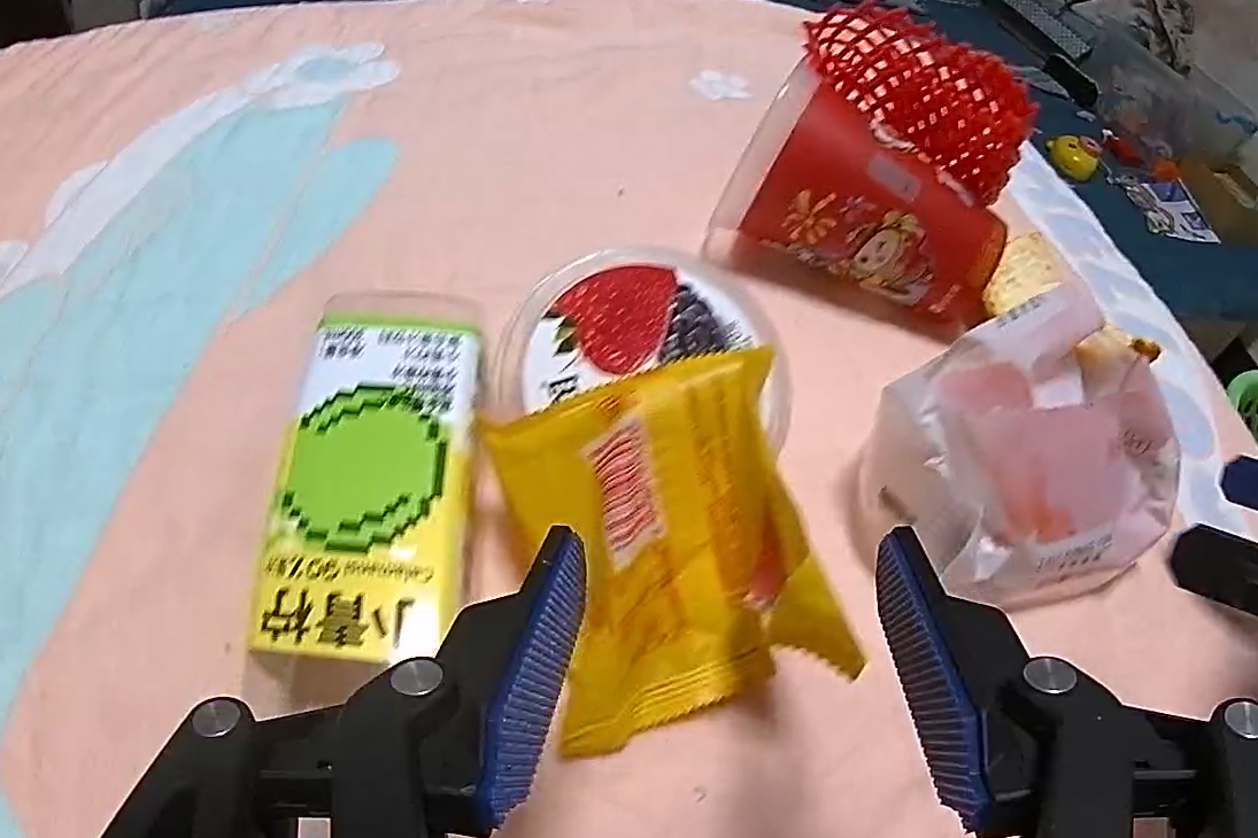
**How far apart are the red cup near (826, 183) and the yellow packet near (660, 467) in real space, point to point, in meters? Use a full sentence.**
The segment joining the red cup near (826, 183) and the yellow packet near (660, 467) has a length of 0.146 meters.

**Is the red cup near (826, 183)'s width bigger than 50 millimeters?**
Yep.

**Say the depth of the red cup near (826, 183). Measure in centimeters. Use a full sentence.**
The camera is separated from the red cup near (826, 183) by 26.8 centimeters.

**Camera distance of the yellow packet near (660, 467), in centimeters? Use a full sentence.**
The camera is separated from the yellow packet near (660, 467) by 17.2 centimeters.

